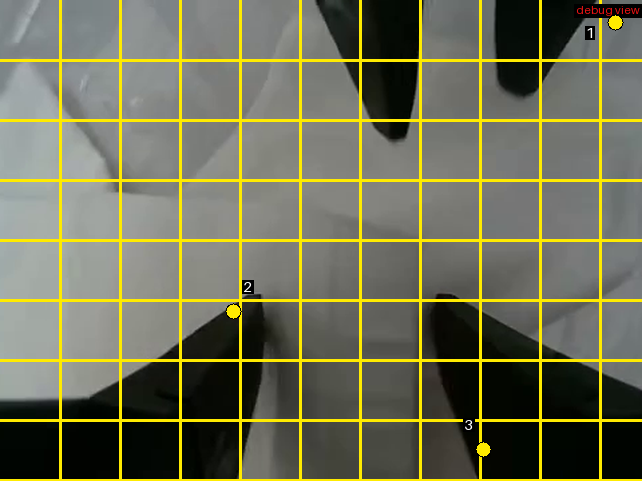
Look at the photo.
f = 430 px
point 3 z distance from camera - 82 millimetres.
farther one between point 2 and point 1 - Point 1.
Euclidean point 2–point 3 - 56 millimetres.
